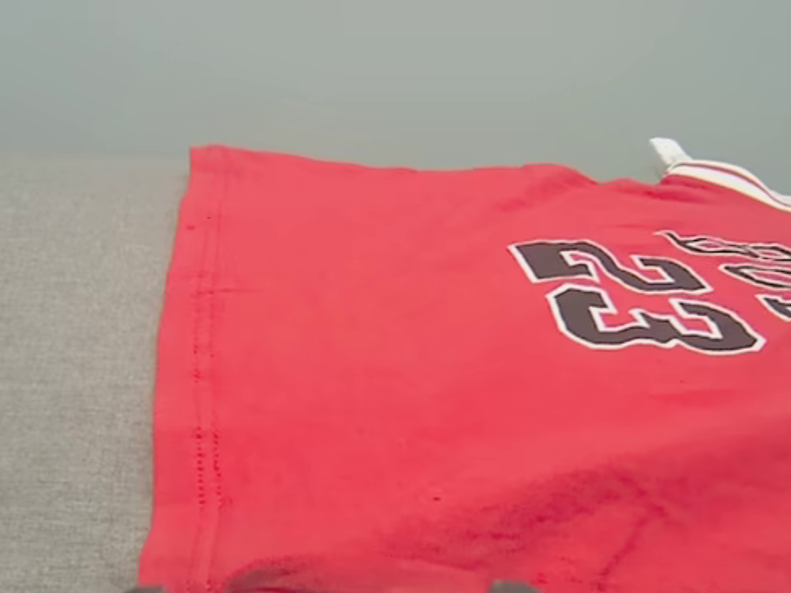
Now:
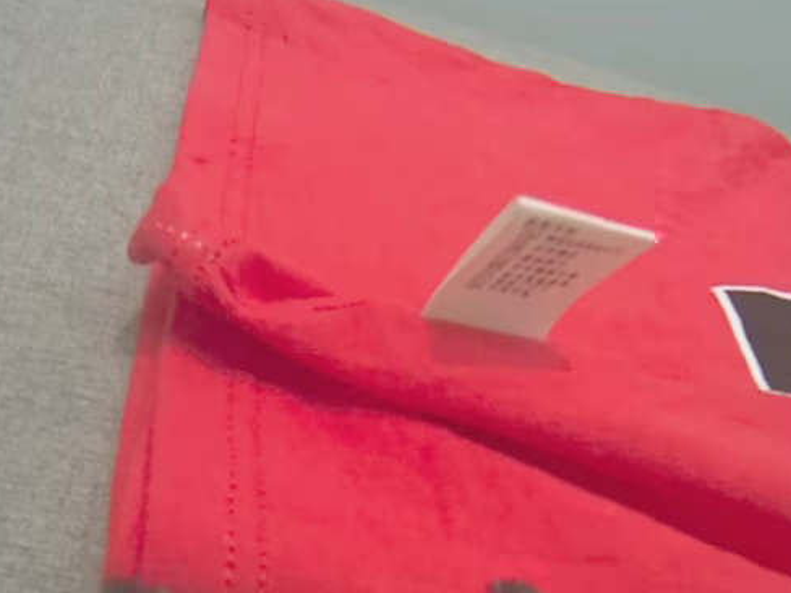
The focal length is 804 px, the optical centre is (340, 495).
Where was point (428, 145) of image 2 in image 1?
[315, 246]
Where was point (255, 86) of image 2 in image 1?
[194, 233]
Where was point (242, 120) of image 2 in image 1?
[185, 254]
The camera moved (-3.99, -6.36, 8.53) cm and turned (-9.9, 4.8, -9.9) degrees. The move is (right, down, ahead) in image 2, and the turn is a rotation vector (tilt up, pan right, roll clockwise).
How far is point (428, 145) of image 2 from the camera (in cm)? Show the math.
In image 1: (315, 246)
Lens distortion: small
Without the rotation = (315, 246) rotated by (9.9, -4.8, 9.9) degrees = (302, 76)
Shift in x = 302 − 428 = -126 px
Pixels from centre = 302 − 340 = -38 px
Depth = (focal length × move right − pixels from centre × move ahead) / shift = (804 × (-3.99) − (-38) × 8.53) / (-126) = (-3207.96 − (-324.14)) / (-126) = -2883.82 / (-126) = 22.9 cm
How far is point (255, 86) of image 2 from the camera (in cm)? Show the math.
In image 1: (194, 233)
Lens distortion: small
Without the rotation = (194, 233) rotated by (9.9, -4.8, 9.9) degrees = (174, 32)
Shift in x = 174 − 255 = -81 px
Pixels from centre = 174 − 340 = -166 px
Depth = (focal length × move right − pixels from centre × move ahead) / shift = (804 × (-3.99) − (-166) × 8.53) / (-81) = (-3207.96 − (-1415.98)) / (-81) = -1791.98 / (-81) = 22.1 cm
